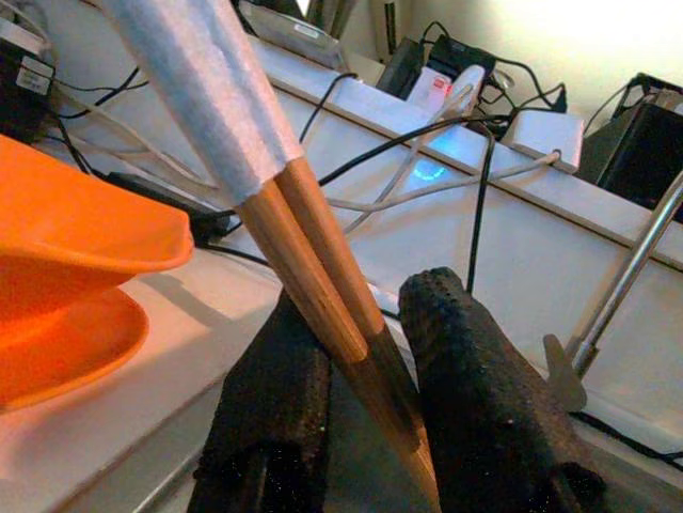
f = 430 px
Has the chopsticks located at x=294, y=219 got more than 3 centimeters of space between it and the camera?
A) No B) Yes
B

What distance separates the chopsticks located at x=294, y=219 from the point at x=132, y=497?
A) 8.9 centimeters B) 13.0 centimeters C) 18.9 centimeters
B

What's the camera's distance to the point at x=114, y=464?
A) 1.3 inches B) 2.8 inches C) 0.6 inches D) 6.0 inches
D

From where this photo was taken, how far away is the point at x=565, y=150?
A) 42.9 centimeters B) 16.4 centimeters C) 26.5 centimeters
A

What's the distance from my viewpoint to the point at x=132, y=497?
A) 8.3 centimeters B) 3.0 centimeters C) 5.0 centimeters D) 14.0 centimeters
D

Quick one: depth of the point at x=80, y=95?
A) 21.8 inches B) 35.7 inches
A

